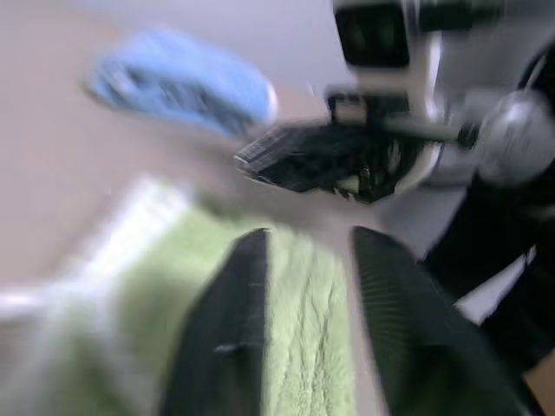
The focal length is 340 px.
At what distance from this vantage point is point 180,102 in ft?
1.102

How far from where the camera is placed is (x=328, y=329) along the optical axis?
0.182m

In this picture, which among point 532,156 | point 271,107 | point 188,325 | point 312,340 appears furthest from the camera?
point 271,107

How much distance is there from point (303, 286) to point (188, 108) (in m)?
0.229

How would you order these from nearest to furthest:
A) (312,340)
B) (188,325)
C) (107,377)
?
(188,325) < (107,377) < (312,340)

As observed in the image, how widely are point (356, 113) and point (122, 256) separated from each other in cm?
14.4

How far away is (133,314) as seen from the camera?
0.145m

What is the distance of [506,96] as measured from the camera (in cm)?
25.0

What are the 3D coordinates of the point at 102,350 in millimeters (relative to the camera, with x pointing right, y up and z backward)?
(-66, -54, -129)

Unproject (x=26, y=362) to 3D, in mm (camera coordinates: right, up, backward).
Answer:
(-88, -54, -119)

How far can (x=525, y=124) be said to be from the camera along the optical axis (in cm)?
24.7

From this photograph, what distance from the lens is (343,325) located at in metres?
0.191

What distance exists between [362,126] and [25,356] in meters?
0.178

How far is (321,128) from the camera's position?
0.175 m

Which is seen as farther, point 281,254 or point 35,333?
point 281,254

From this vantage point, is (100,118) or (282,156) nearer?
(282,156)

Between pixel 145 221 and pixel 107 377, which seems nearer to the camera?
pixel 107 377

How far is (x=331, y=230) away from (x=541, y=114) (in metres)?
0.177

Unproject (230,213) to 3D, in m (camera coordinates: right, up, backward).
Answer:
(-0.032, -0.003, -0.234)

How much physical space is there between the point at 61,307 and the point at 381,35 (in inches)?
7.84

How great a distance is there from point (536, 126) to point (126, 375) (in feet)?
0.992

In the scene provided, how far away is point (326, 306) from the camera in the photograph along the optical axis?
0.197 m

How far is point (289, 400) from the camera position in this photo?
0.141m
